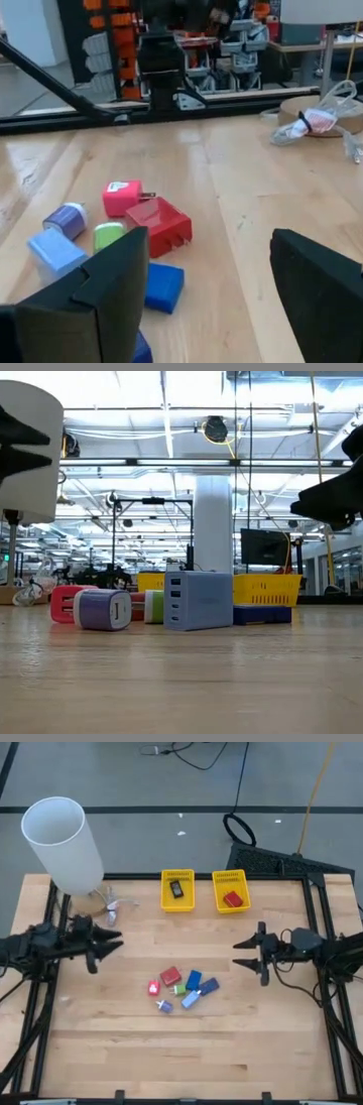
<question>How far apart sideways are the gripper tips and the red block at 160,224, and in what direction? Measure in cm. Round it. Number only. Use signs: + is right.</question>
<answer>-3</answer>
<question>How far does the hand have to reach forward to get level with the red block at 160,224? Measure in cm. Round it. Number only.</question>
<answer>18</answer>
